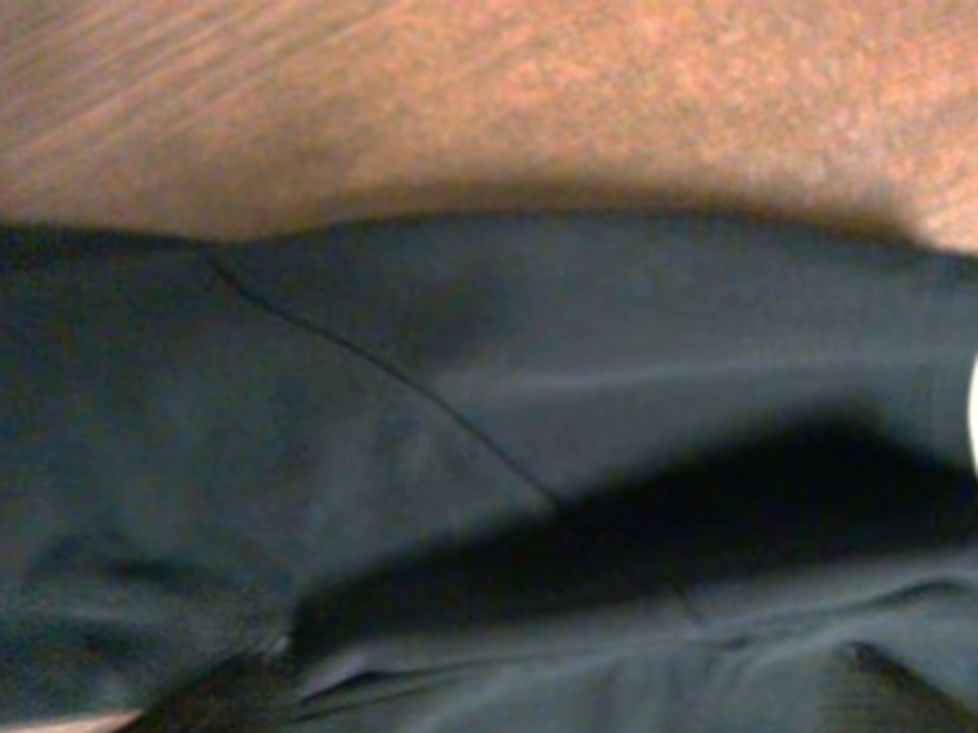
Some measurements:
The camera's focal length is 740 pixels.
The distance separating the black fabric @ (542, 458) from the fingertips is 107 millimetres.
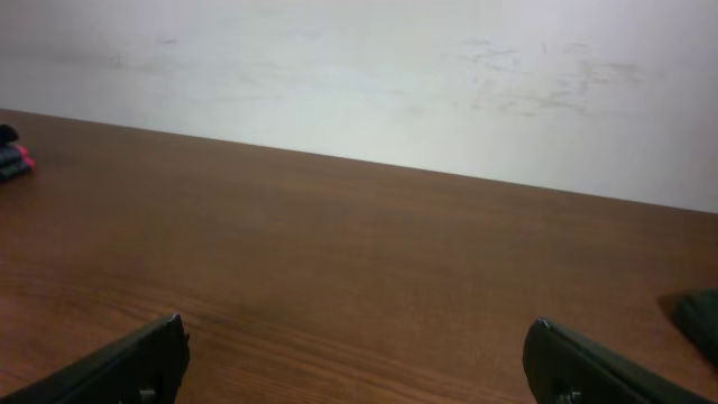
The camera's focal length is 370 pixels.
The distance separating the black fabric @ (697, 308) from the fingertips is 398 millimetres.
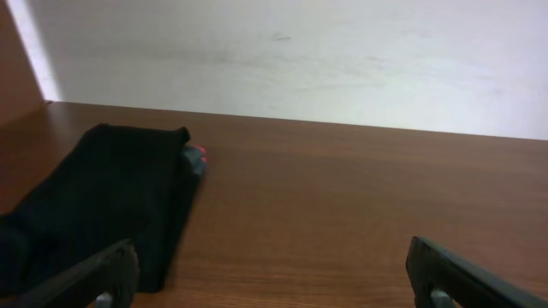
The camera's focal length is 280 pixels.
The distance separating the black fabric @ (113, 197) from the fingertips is 287 millimetres.
